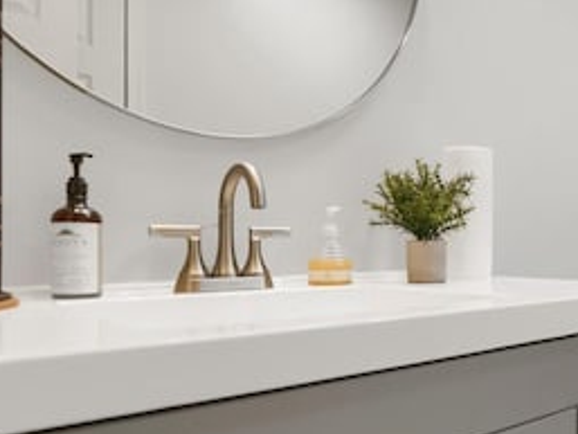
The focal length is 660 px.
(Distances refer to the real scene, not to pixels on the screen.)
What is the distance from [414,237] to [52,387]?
88 centimetres

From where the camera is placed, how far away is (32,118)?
1.06m

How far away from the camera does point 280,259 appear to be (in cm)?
124

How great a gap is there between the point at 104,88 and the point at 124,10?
0.44 ft

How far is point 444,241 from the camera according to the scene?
1240 millimetres

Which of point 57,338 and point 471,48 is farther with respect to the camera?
point 471,48

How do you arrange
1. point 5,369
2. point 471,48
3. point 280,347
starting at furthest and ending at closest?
point 471,48
point 280,347
point 5,369

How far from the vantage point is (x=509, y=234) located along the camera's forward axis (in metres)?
1.56

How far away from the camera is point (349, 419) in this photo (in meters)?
0.64

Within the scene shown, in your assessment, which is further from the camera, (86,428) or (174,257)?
(174,257)

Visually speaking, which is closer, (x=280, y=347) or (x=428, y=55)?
(x=280, y=347)

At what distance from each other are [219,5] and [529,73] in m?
0.84

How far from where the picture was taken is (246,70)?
1225mm

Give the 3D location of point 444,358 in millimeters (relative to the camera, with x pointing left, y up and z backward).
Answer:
(-171, -156, -703)

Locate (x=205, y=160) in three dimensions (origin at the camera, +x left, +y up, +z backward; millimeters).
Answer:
(128, 95, -1184)

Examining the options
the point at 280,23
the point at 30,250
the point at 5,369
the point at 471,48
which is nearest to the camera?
the point at 5,369

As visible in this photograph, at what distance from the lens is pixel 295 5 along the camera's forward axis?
128cm

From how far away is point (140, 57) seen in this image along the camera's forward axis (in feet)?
3.72

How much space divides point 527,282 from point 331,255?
1.31 ft

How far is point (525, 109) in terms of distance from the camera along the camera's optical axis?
161 cm

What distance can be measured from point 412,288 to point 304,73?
46cm

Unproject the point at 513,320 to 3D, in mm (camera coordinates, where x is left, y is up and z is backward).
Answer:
(-269, -125, -750)

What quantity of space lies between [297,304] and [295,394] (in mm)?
429
